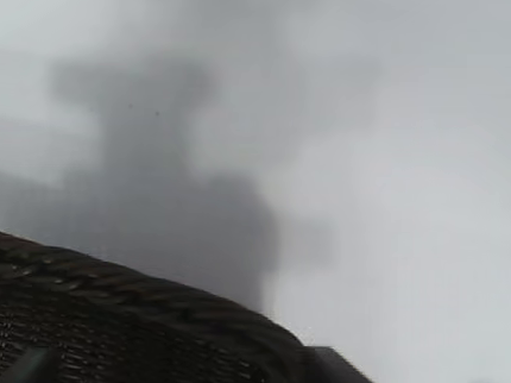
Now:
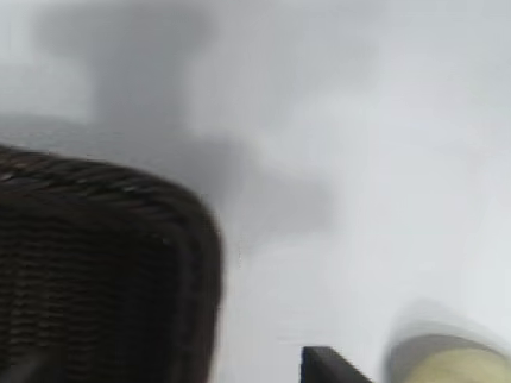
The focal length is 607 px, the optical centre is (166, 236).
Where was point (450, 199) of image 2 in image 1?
[506, 275]
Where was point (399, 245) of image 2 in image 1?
[453, 322]
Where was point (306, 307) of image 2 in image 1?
out of view
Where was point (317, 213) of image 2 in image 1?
[365, 285]
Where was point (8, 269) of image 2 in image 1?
[37, 335]
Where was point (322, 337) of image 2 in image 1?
out of view
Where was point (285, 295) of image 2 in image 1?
hidden
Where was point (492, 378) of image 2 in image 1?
out of view
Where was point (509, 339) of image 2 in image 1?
out of view
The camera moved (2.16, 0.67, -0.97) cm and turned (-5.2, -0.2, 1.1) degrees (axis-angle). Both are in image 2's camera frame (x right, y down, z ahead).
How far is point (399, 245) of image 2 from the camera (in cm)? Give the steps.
In image 1: (453, 322)
Lens distortion: small
With the camera's turn undone = (453, 322) rotated by (5.2, 0.2, -1.1) degrees = (454, 261)
Shift in x = 454 - 399 = 55 px
Pixels from centre = 454 - 166 = 288 px
Depth = (focal length * move right - pixels from centre * move ahead) / shift = (607 * 2.16 - 288 * (-0.97)) / 55 = (1311.12 - (-279.36)) / 55 = 1590.48 / 55 = 28.9 cm
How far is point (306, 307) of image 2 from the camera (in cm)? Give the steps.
In image 1: out of view, so can't triangulate
Depth: about 30.9 cm
